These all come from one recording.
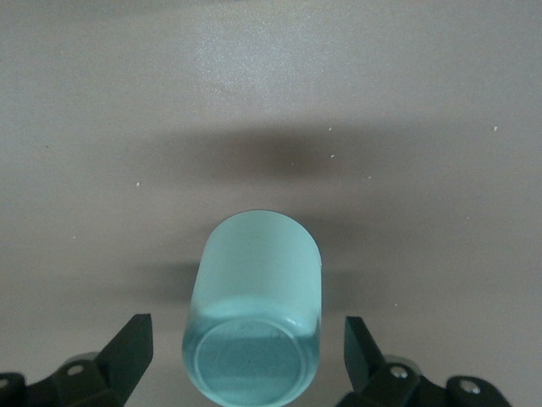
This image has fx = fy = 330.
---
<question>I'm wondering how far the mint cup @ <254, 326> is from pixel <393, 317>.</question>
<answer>12.9 centimetres.</answer>
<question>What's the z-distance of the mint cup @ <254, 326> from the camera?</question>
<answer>12.3 centimetres.</answer>
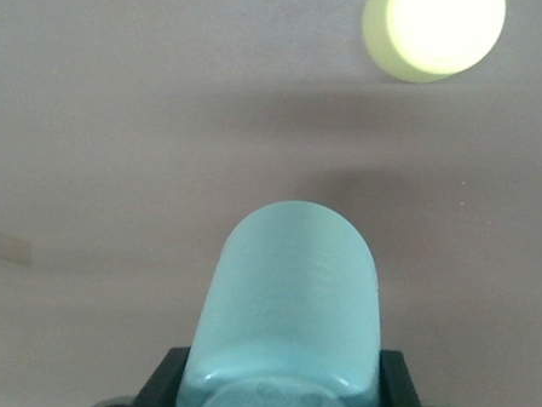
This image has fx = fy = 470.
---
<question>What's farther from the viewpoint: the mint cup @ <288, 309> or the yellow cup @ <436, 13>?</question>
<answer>The yellow cup.</answer>
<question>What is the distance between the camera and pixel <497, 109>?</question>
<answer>29.7 centimetres.</answer>
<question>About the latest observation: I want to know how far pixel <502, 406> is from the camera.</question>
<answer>36.7 centimetres.</answer>
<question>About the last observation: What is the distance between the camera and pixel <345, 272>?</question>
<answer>16.2 centimetres.</answer>
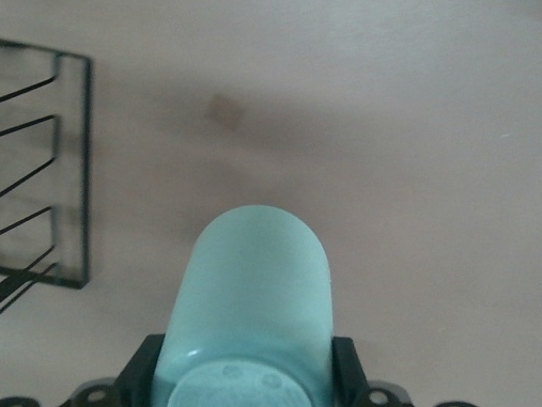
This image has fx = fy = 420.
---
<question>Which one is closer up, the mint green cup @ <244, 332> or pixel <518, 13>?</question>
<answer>The mint green cup @ <244, 332>.</answer>
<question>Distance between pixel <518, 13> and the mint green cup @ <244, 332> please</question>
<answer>32.9 centimetres.</answer>
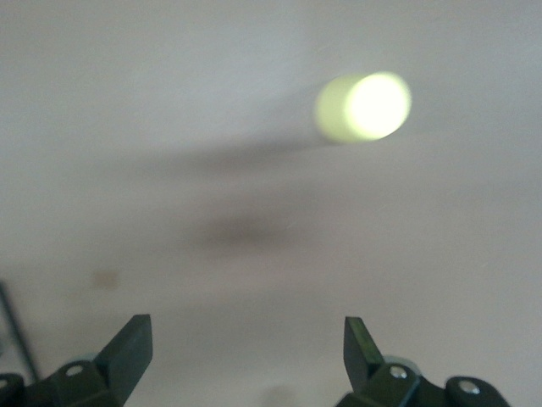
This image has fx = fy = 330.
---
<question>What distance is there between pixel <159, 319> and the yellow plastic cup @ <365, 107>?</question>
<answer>34.9 centimetres.</answer>
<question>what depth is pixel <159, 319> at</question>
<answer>41.8 centimetres.</answer>
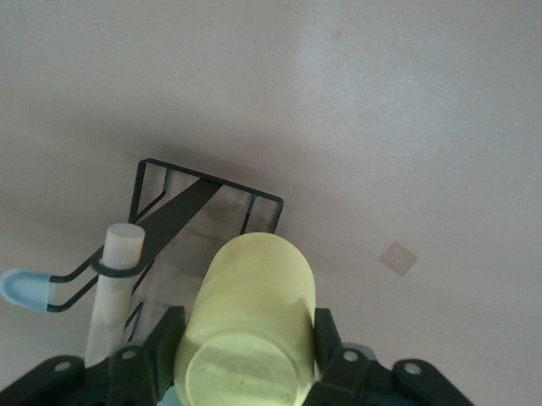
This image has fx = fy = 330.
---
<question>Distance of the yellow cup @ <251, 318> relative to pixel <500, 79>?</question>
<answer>27.4 centimetres.</answer>
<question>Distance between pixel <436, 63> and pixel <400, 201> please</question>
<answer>11.5 centimetres.</answer>
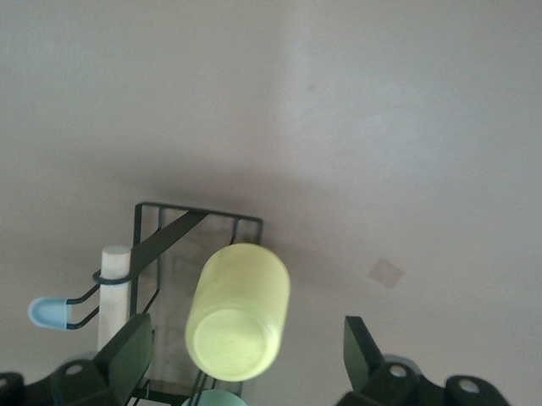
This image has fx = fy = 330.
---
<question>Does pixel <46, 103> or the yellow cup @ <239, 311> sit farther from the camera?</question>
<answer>Pixel <46, 103>.</answer>
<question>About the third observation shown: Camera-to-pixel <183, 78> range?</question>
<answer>35.0 centimetres.</answer>
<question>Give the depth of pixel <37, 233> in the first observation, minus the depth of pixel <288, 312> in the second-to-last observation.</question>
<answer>7.9 centimetres.</answer>
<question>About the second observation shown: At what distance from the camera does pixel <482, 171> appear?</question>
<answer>31.1 centimetres.</answer>
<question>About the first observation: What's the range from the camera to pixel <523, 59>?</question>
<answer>16.7 centimetres.</answer>
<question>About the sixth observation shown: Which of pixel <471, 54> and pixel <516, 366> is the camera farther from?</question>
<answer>Pixel <516, 366>.</answer>
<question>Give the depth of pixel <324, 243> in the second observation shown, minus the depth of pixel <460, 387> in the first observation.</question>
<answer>7.7 centimetres.</answer>
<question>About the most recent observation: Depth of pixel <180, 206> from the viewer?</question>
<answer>33.7 centimetres.</answer>
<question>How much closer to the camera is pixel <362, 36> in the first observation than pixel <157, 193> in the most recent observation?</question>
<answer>17.0 centimetres.</answer>
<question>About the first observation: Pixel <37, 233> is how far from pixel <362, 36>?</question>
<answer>22.6 centimetres.</answer>
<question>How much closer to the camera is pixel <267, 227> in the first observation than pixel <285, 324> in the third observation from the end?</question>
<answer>25.4 centimetres.</answer>
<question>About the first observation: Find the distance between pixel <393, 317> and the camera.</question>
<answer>21.4 centimetres.</answer>
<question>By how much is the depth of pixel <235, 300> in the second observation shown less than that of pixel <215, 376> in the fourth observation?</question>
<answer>29.7 centimetres.</answer>
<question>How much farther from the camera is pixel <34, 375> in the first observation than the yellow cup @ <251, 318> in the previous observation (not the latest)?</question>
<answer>12.3 centimetres.</answer>
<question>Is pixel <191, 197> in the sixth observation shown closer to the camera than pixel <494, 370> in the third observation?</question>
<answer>Yes.</answer>
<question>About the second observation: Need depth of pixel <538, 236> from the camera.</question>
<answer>31.9 centimetres.</answer>
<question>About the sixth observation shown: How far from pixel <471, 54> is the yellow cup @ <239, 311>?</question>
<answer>30.0 centimetres.</answer>
